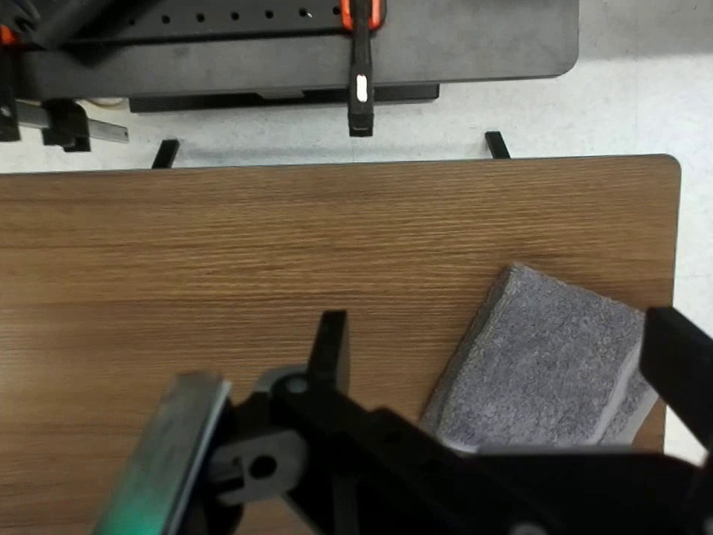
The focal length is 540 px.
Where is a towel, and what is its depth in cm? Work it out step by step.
Pixel: (547, 365)
Edges: (460, 344), (645, 418)
Size in pixels = sqrt((645 - 460)^2 + (418 - 344)^2) = 199 px
True size: about 18.5 cm
Depth = focal length * true size / size in pixels = 540 * 18.5 / 199 = 50.2 cm
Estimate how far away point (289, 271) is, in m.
0.480
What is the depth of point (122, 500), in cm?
8.3
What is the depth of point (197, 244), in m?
0.470
